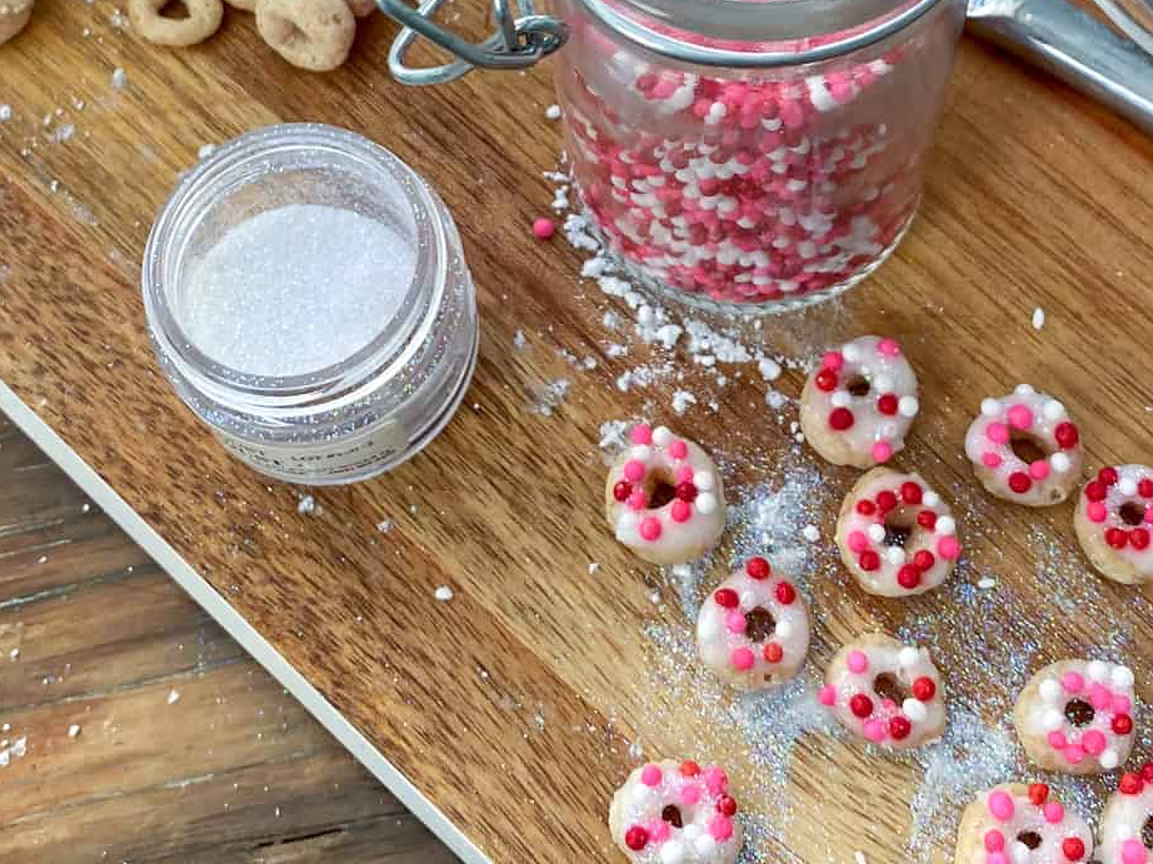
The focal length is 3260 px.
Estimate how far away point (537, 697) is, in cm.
34.0
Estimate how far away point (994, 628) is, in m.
0.342
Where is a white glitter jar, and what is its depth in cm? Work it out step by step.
Location: (310, 303)
Edges: (234, 141), (390, 467)
Size in pixels = √((390 − 234)² + (467 − 141)²) = 361 px
True size ≈ 3.8 cm
Distance = focal length × true size / size in pixels = 3260 × 3.8 / 361 = 34.3 cm
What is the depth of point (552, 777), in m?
0.337
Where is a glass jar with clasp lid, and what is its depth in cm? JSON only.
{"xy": [879, 44], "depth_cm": 31.4}
